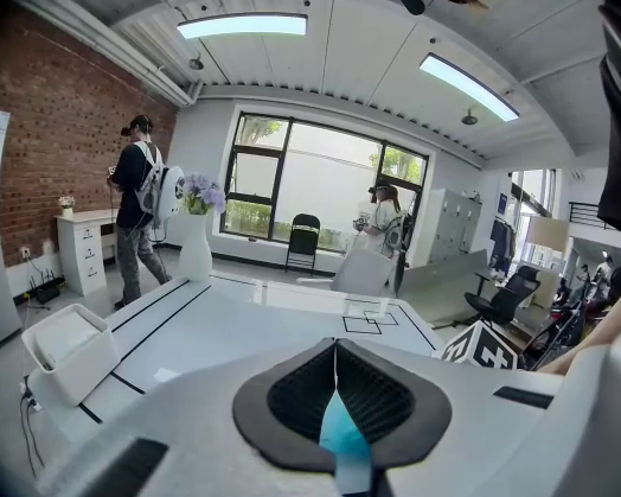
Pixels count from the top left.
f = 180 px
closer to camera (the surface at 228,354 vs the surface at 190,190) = the surface at 228,354
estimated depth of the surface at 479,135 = 1.85 meters
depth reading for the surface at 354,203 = 3.07 meters
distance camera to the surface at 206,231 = 2.88 meters
